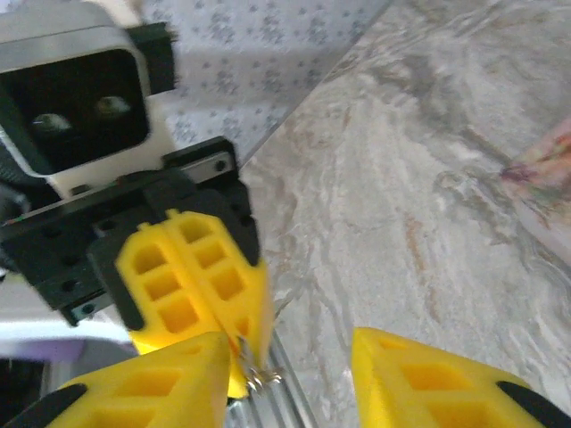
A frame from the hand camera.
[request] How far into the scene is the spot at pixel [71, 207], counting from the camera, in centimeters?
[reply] 13.4 cm
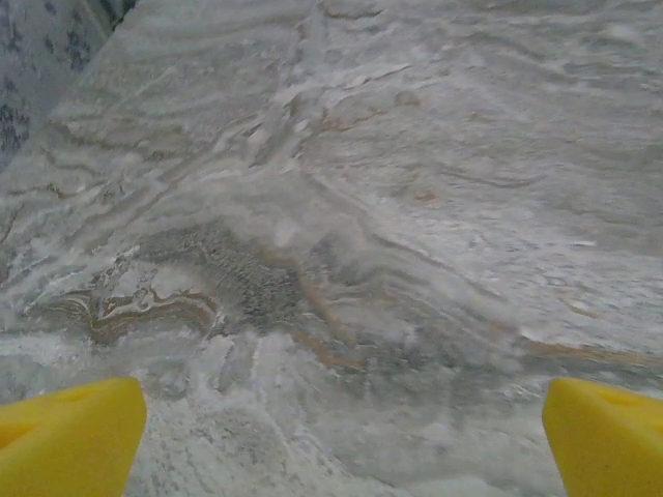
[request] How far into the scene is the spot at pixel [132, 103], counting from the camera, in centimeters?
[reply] 26.6 cm
